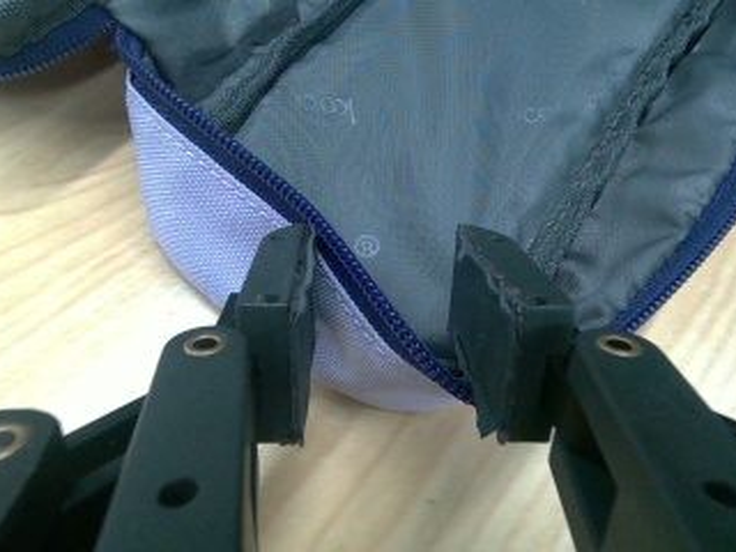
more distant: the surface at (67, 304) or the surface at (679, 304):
The surface at (679, 304)
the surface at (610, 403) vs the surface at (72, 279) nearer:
The surface at (610, 403)
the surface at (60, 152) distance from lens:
0.13 metres
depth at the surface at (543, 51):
0.15 metres
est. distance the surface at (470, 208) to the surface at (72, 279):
0.10 metres
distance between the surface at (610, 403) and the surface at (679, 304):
0.10 metres
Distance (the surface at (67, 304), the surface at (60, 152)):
0.04 metres
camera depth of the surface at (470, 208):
0.13 metres
